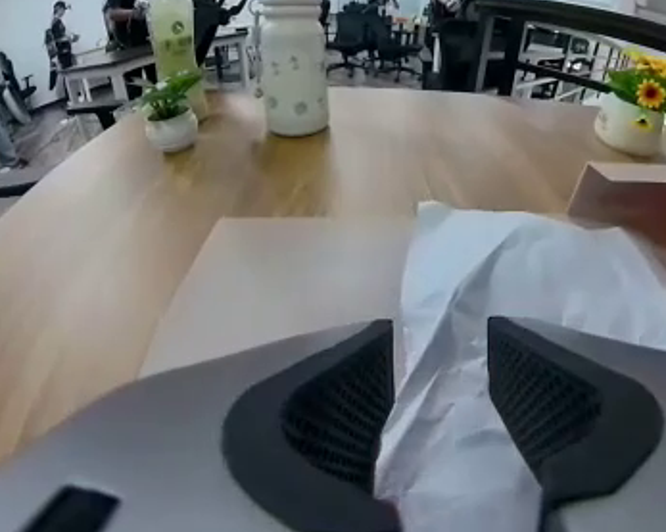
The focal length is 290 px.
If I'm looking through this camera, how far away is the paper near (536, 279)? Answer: about 6.0 in
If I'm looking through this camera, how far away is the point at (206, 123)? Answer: about 15.4 in
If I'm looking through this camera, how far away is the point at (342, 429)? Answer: about 3.4 in
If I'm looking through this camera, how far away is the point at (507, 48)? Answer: about 27.1 in
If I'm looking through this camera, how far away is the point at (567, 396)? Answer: about 2.3 in
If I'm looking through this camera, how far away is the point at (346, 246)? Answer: about 8.0 in
